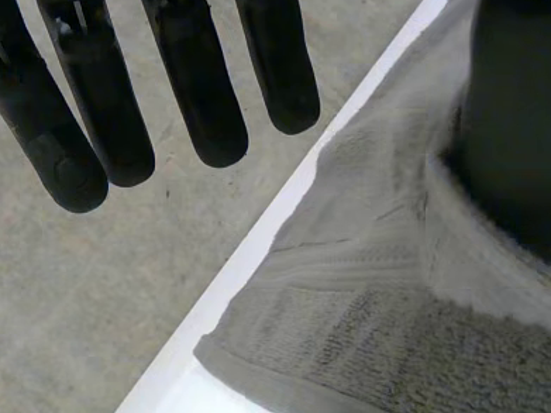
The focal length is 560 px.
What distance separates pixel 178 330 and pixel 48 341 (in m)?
0.143

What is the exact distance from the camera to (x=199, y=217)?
0.623 m

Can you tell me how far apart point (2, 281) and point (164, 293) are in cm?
17.4

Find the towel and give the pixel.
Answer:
(471, 362)

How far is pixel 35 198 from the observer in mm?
582

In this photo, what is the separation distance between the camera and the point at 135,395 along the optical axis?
0.574 meters

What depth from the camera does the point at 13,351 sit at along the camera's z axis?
1.907 feet

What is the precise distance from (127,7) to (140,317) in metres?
0.341

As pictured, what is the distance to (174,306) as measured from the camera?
61.9cm

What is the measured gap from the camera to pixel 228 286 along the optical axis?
54.2 cm

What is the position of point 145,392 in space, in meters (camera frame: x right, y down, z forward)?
(-0.129, 0.186, 0.539)

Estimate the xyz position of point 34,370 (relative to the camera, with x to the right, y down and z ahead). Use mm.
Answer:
(-265, 180, 587)

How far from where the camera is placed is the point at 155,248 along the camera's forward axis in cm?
61.3

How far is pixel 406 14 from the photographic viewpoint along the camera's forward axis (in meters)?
0.672

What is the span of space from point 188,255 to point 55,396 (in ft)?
0.702
